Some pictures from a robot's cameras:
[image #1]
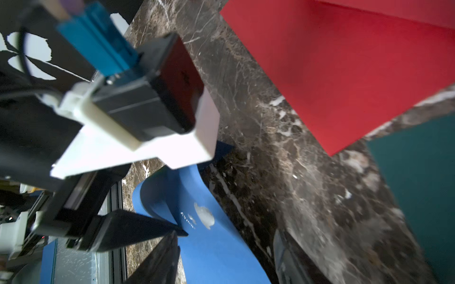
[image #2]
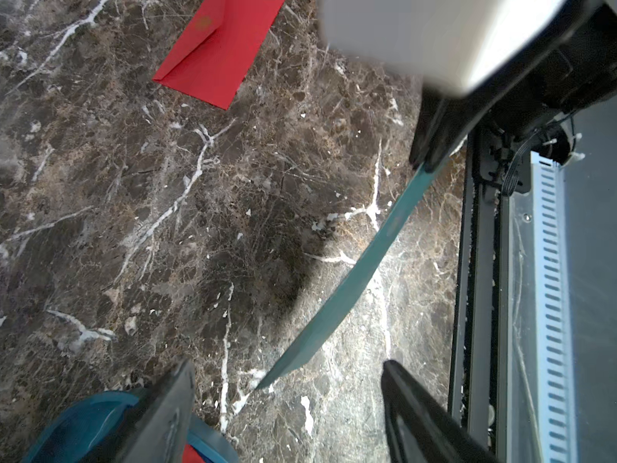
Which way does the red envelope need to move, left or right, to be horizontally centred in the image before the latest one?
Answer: left
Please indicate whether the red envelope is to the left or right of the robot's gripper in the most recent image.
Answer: left
